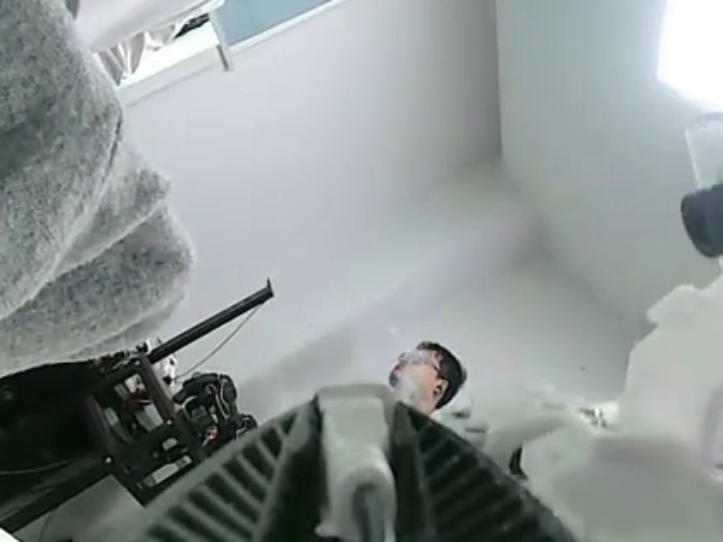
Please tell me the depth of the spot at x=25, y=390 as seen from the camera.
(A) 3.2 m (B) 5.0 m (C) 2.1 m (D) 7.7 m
(C) 2.1 m
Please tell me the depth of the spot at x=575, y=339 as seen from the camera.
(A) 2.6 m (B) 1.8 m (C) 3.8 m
(C) 3.8 m
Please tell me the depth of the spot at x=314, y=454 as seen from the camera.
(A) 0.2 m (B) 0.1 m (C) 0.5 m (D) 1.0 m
(B) 0.1 m
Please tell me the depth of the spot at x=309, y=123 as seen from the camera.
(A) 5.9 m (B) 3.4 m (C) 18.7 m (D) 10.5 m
(B) 3.4 m
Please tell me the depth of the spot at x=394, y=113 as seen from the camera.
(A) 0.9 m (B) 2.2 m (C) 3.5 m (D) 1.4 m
(C) 3.5 m
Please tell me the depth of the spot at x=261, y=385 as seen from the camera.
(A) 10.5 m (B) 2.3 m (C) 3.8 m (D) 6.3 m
(C) 3.8 m
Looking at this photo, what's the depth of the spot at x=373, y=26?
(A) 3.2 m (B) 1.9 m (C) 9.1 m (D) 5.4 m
(A) 3.2 m
